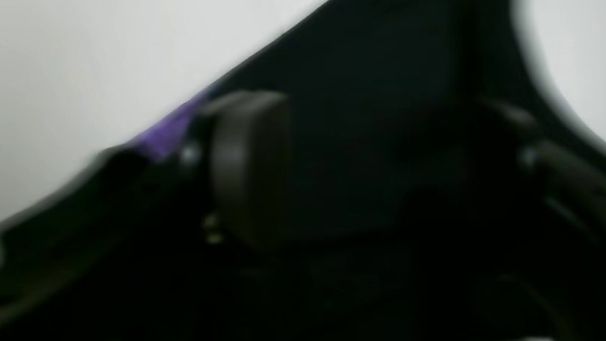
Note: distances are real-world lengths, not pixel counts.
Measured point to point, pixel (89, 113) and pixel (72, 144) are three centimetres apart.
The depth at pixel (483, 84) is eighteen centimetres.
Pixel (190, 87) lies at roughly thirty-one centimetres from the camera.
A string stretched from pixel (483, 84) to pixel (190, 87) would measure twenty-one centimetres.
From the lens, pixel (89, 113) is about thirty-seven centimetres away.
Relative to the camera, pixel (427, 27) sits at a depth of nineteen centimetres.
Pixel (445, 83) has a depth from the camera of eighteen centimetres.
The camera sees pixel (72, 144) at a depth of thirty-nine centimetres.
